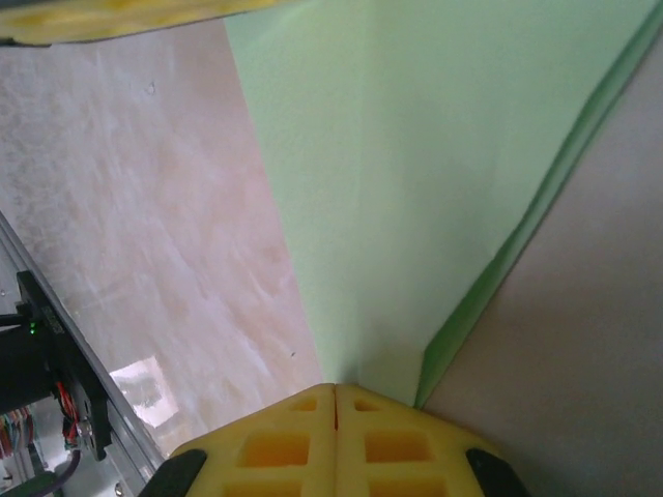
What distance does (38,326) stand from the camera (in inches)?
12.79

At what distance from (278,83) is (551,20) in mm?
54

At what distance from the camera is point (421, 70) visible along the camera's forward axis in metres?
0.063

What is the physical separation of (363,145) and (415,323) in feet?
0.112

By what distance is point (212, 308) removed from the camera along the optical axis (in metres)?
0.131

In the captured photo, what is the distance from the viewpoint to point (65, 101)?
191 millimetres

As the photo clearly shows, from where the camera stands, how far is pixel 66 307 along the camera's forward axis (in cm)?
29.3

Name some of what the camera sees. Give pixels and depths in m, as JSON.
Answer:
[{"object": "paper", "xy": [414, 155], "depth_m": 0.067}]

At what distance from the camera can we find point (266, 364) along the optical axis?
0.115 m

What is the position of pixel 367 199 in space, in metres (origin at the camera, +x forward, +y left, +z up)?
(0.077, -0.007, 0.010)

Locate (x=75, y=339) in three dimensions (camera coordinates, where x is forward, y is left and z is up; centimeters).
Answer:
(30.4, 19.4, -6.5)

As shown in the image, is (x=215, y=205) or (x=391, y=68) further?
(x=215, y=205)

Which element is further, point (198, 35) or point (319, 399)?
point (198, 35)

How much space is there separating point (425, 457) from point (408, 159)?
0.163ft

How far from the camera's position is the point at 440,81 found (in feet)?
0.202

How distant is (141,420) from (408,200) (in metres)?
0.215

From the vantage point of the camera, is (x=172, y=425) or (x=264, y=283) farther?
(x=172, y=425)

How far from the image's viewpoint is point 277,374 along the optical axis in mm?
112
